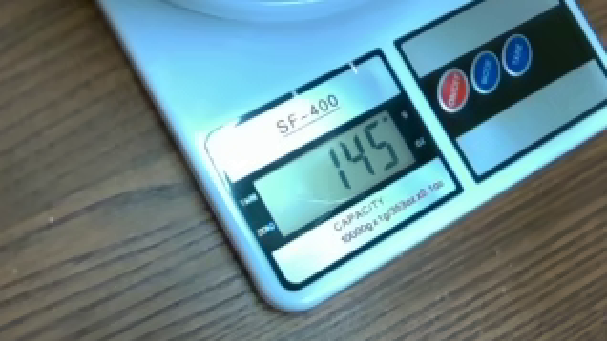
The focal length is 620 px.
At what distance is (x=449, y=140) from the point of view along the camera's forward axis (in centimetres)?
20.9

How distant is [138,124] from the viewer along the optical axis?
0.703 feet

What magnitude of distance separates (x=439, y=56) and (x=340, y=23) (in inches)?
1.42

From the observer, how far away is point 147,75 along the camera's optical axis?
199 mm

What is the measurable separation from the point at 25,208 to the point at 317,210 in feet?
0.313

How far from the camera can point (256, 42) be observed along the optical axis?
0.671ft

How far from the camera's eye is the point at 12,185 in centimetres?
20.3

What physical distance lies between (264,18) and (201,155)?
0.159 feet

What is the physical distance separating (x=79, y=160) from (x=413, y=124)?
11.3 centimetres

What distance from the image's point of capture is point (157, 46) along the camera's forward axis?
0.201 m

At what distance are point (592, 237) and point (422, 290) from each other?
68 mm

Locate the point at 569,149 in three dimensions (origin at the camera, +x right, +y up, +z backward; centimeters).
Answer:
(9.9, 0.8, -23.2)

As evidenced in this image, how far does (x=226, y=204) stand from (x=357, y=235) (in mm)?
43

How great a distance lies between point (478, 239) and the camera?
0.218m

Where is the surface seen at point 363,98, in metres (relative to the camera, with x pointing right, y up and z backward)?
(0.020, 0.024, -0.206)

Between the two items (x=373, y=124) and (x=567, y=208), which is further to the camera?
(x=567, y=208)

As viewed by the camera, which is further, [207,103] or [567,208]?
[567,208]

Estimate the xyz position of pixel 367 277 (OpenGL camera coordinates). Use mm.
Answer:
(20, -34, -196)

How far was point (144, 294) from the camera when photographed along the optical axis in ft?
0.650

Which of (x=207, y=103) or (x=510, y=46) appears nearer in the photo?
(x=207, y=103)

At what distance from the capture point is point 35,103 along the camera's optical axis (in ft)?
0.694
